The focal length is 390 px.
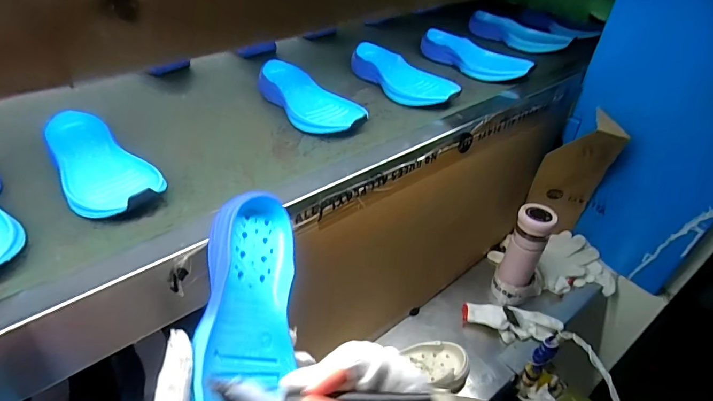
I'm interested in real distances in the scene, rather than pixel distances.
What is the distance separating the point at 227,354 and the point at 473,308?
0.629 m

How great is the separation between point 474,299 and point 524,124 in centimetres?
42.0

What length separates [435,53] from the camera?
0.830m

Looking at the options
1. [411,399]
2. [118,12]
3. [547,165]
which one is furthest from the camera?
[547,165]

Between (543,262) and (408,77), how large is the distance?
0.524m

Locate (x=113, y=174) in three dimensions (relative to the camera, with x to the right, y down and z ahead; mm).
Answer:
(-294, -31, 475)

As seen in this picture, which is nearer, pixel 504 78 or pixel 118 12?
pixel 118 12

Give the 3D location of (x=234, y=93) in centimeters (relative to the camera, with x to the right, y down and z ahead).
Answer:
(-22.3, -19.6, 72.0)

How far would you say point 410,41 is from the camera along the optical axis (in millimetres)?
908

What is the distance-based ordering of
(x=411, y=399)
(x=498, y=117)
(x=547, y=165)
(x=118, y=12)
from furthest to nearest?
(x=547, y=165) > (x=498, y=117) > (x=411, y=399) > (x=118, y=12)

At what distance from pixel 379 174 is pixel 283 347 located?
266mm

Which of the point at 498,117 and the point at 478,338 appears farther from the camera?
the point at 478,338

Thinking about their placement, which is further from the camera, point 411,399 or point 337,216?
point 337,216

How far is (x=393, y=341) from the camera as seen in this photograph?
2.606ft

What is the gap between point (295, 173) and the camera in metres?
0.517

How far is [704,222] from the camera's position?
2.387 feet

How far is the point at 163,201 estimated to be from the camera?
46.6 cm

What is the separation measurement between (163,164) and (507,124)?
0.548 m

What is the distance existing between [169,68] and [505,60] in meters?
0.641

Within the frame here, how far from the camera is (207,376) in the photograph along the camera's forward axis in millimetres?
307

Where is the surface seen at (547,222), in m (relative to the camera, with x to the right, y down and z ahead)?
(0.357, 0.042, 0.736)

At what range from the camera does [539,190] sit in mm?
907

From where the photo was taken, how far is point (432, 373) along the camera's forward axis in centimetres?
72.2
